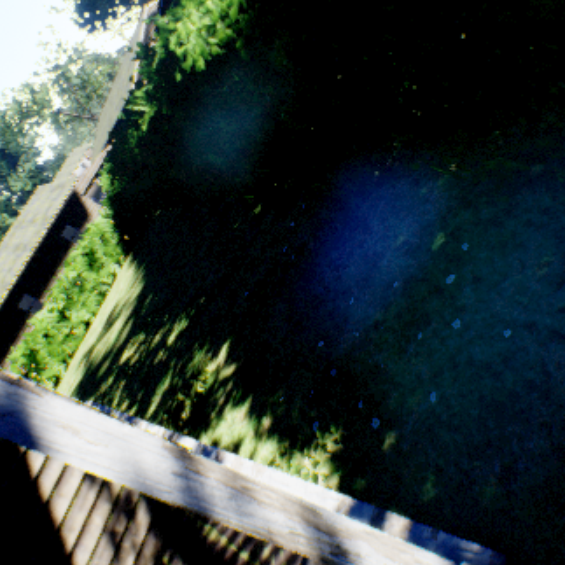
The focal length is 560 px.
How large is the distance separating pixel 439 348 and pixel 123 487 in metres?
4.43

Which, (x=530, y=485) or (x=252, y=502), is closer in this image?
(x=252, y=502)

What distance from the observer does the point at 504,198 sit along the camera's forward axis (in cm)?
416

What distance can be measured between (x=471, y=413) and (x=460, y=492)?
0.47 m

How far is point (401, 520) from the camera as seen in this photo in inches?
148

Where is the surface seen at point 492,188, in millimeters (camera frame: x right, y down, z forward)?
(1770, -804, 4622)

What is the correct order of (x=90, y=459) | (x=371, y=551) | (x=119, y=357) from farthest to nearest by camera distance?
(x=119, y=357)
(x=371, y=551)
(x=90, y=459)

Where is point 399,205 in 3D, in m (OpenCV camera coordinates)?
(1.26, -0.84, 5.91)

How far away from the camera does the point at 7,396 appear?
84.3 inches

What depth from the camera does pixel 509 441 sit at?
3502 millimetres

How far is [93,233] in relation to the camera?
27.4m

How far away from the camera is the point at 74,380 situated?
22629 mm

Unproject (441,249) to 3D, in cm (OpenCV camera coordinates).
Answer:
(139, -31, 490)

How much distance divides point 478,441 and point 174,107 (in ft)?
15.5

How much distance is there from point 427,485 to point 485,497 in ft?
1.66

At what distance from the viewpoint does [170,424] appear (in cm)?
941

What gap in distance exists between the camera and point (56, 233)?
36.6 m

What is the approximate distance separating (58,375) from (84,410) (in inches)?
1029

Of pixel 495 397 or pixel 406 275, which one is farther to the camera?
pixel 406 275

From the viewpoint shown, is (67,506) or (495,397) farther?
(67,506)

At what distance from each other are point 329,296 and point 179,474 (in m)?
4.20

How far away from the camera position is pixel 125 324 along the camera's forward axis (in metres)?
18.5

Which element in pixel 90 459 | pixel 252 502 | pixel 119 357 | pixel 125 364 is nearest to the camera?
pixel 90 459
